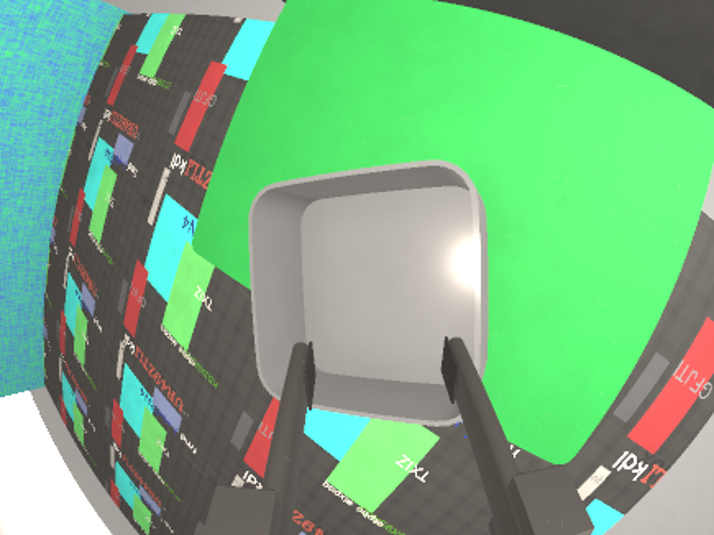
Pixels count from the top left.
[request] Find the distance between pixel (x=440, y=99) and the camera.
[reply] About 0.302 m
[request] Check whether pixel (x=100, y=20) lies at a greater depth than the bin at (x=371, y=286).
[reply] Yes
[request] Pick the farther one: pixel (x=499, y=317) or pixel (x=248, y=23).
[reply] Pixel (x=248, y=23)
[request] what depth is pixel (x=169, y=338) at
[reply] About 0.479 m
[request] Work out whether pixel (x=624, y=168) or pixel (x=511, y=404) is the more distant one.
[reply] Pixel (x=511, y=404)
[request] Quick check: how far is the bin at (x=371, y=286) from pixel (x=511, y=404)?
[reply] About 0.172 m
